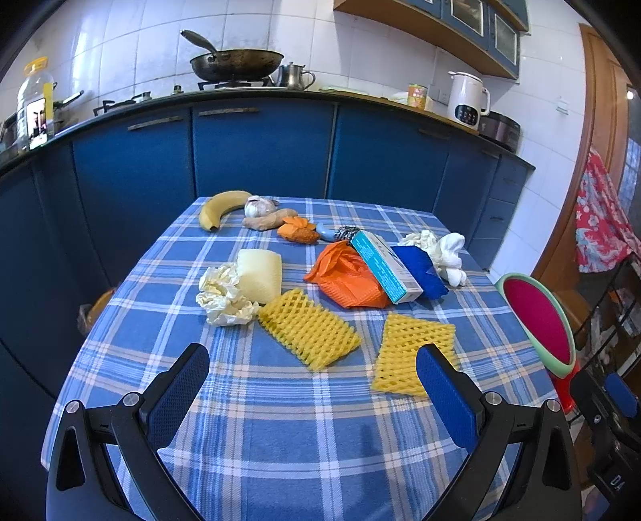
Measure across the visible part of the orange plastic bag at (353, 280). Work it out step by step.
Physical span ≈ 9.6 cm
Endpoints: (319, 255), (388, 305)
Span in the image = √((388 - 319)² + (305 - 255)²) = 85 px
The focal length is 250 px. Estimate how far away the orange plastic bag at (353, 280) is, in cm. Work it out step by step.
Depth = focal length · physical span / span in the image = 250 · 9.6 / 85 = 28.2 cm
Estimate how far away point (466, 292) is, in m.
0.308
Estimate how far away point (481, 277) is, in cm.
34.4
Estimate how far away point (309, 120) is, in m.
0.566
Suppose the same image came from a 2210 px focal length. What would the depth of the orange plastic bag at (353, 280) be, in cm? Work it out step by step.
Depth = focal length · physical span / span in the image = 2210 · 9.6 / 85 = 249.6 cm
